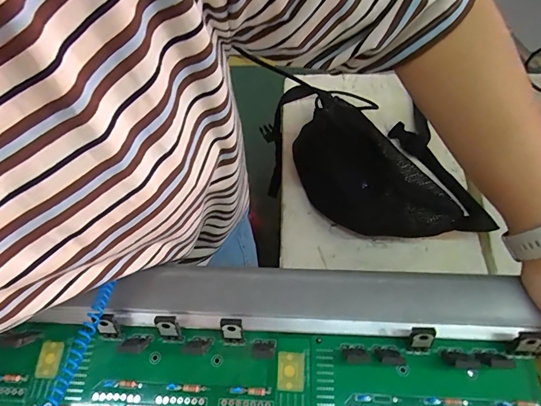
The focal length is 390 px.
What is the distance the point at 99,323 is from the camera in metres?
0.28

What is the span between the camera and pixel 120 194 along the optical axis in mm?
224

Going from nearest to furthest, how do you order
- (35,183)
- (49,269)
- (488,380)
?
(35,183), (49,269), (488,380)

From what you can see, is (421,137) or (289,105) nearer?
(421,137)

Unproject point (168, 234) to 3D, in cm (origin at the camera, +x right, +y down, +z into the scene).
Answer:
(-7.3, 2.3, 28.2)

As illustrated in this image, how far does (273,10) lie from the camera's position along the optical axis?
0.797 feet

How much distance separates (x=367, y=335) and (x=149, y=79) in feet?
0.74

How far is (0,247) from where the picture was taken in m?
0.21

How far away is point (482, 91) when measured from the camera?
0.27 metres

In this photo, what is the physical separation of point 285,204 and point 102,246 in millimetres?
373

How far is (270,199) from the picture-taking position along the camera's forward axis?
1.00 m

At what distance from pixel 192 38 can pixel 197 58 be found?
0.49 inches

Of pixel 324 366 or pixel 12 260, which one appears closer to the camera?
pixel 12 260

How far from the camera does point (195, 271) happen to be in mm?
308

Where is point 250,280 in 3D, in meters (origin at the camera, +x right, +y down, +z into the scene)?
(-0.015, 0.060, 0.303)

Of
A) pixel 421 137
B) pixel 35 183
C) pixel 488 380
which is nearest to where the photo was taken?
pixel 35 183

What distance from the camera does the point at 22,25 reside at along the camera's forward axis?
0.526 ft

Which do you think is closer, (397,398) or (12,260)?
(12,260)

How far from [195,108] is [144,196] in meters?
0.06

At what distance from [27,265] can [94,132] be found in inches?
3.56

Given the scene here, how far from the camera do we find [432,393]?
0.27m

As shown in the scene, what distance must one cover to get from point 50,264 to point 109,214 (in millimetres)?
45

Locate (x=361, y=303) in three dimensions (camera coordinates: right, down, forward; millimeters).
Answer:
(67, 75, 292)
